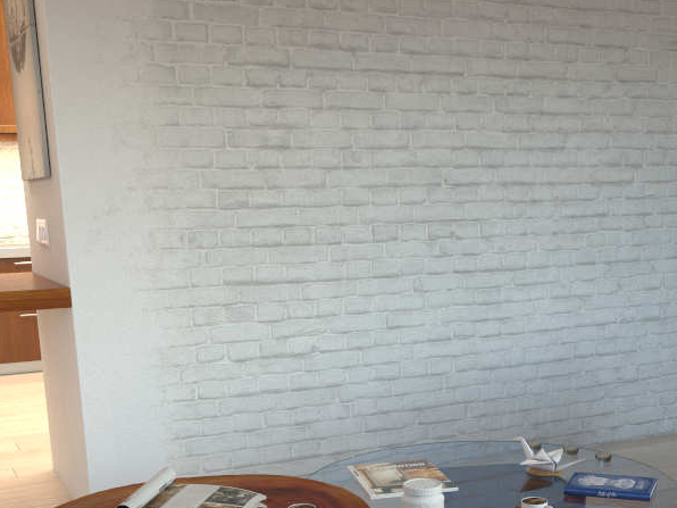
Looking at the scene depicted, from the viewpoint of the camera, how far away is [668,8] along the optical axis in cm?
475

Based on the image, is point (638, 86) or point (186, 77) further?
point (638, 86)

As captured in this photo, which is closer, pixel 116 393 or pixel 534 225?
pixel 116 393

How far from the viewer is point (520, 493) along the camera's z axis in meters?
2.63

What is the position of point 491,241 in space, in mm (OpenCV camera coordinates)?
(676, -53, 4417)

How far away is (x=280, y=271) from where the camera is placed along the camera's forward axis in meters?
4.02

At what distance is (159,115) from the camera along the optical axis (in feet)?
12.5

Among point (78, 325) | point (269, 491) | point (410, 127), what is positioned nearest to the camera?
point (269, 491)

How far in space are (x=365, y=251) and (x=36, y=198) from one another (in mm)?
1357

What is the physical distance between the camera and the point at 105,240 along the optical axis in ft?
12.3

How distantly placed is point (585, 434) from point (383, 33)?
6.80 ft

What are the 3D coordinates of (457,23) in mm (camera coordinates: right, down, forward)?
(498, -938, 4305)

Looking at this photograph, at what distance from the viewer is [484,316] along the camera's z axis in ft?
14.5

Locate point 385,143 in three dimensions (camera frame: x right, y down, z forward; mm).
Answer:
(197, -440, 4191)

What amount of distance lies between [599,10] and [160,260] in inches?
89.3

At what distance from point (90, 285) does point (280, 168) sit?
33.9 inches

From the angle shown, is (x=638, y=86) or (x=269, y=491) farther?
(x=638, y=86)

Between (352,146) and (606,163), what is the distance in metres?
1.29

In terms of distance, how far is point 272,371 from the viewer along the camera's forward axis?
402 centimetres

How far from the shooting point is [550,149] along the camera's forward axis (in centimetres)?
452

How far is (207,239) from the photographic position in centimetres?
390

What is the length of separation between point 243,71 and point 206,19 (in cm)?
22

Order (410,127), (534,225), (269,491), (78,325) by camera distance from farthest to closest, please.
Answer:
(534,225) > (410,127) > (78,325) > (269,491)
